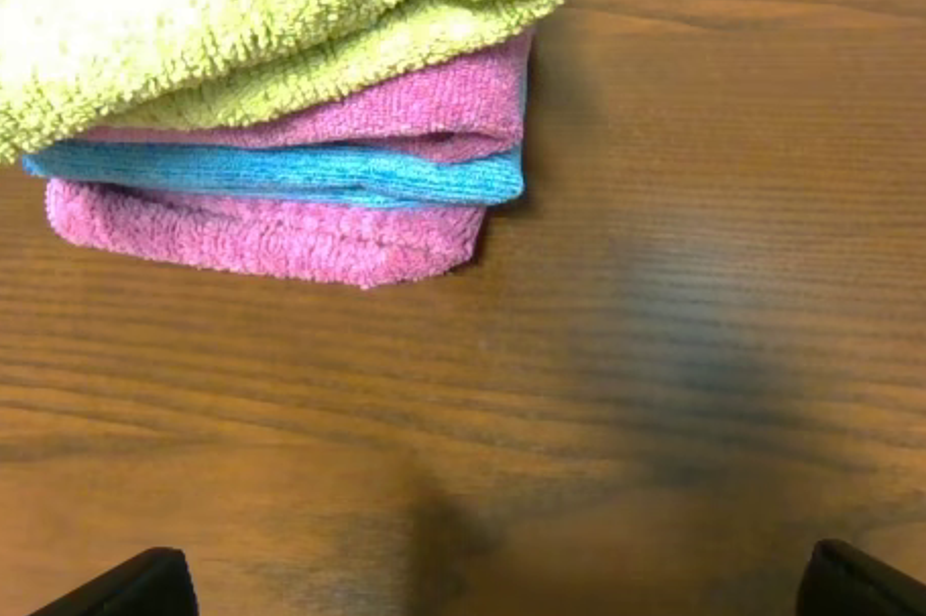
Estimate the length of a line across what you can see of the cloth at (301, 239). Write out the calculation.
True size ≈ 14.7 cm
Endpoints: (51, 222), (473, 251)
Apparent size = sqrt((473 - 51)^2 + (251 - 222)^2) = 423 px
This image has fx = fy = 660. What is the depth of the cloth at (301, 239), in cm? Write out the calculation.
Depth = focal length * true size / apparent size = 660 * 14.7 / 423 = 22.9 cm
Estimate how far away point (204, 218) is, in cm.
21.6
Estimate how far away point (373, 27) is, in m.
0.155
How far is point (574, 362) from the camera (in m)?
0.197
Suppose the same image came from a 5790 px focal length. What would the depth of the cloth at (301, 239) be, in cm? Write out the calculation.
Depth = focal length * true size / apparent size = 5790 * 14.7 / 423 = 201.2 cm
